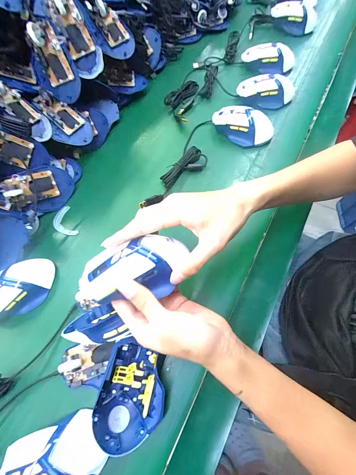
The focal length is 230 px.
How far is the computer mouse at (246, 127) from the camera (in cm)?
45.8
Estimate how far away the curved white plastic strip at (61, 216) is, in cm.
41.2
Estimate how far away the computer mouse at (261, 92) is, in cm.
50.1
